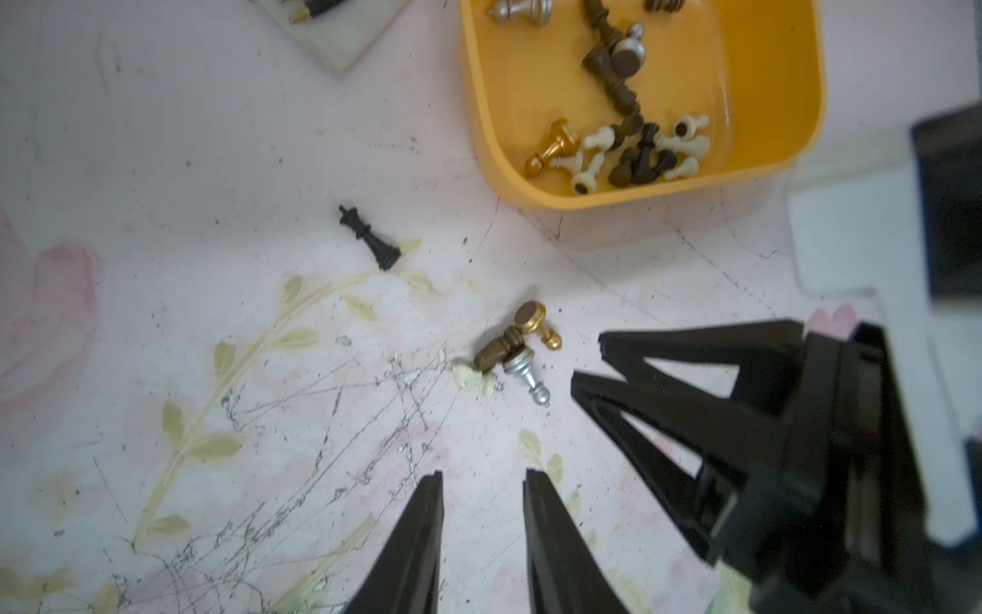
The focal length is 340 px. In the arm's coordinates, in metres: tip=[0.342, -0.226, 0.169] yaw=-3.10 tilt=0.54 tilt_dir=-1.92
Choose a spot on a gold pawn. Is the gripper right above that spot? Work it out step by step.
Gold pawn: at (530, 316)
Spot straight below the gripper: (437, 381)
Gap right in the image ≈ 0.062 m
Gap up in the image ≈ 0.042 m
Image right, in the arm's axes = (cos(yaw), sin(yaw)) = (cos(-3.10), sin(-3.10)) = (-0.999, -0.042)
Image up, in the arm's axes = (-sin(yaw), cos(yaw)) = (0.042, -0.999)
Move = gap right × image right + gap up × image up = 0.062 × (-0.999, -0.042) + 0.042 × (0.042, -0.999) = (-0.060, -0.045) m
New position = tip + move = (0.342, -0.226) + (-0.060, -0.045) = (0.282, -0.271) m
Distance to move = √((-0.060)² + (-0.045)²) = 0.075 m
Lined up (within 0.02 m)? 0.075 ≥ 0.02, so no
